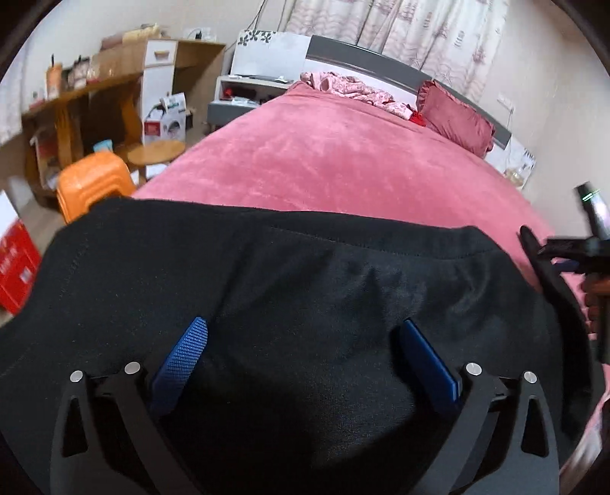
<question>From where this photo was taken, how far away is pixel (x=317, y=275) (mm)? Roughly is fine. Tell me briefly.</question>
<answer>Looks like 130 mm.</answer>
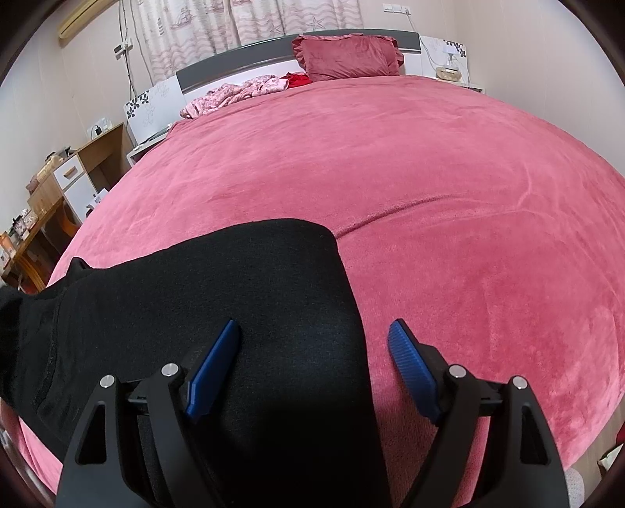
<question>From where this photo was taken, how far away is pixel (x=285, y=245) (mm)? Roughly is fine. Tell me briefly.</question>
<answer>Looks like 154 mm.</answer>
